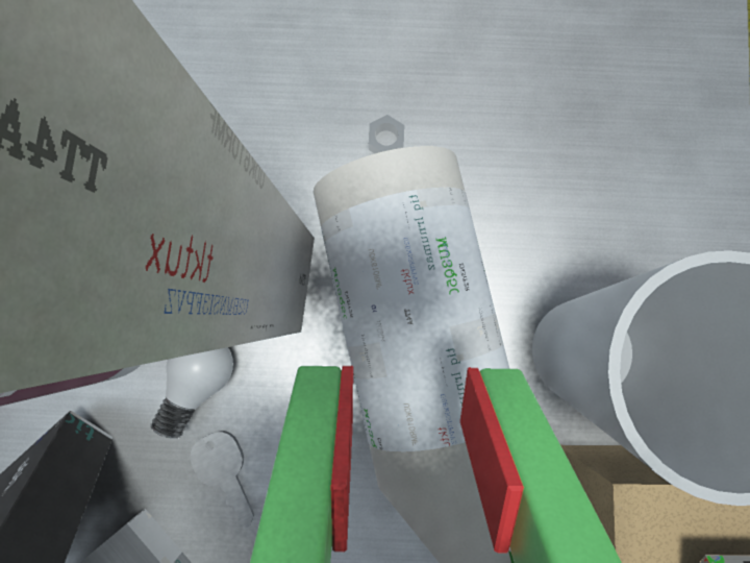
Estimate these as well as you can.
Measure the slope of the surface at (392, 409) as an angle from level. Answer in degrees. 37 degrees.
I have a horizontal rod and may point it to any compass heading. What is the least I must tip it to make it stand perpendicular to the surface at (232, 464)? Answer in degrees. 90 degrees.
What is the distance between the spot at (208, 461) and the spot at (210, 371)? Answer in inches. 1.8 inches.
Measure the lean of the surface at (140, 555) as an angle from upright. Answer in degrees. 0 degrees.
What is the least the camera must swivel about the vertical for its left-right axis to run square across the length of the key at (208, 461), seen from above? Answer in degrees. 25 degrees.
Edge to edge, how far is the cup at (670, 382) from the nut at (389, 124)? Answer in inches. 3.9 inches.
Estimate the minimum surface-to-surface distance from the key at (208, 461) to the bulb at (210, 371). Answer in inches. 0.4 inches.
